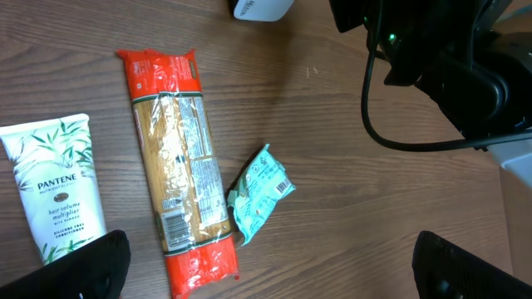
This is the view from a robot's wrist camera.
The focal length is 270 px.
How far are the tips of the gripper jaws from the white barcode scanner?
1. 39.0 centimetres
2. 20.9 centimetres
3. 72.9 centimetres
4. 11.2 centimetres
1
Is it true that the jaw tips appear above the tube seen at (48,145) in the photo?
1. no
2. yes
1
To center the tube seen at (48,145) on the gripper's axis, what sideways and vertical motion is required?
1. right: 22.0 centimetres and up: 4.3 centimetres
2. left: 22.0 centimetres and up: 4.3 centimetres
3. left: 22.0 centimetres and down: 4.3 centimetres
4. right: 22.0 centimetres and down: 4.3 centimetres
3
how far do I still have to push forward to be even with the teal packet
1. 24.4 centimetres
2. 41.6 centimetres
1
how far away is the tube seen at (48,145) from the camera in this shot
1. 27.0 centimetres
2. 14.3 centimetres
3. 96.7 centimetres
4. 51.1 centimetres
1
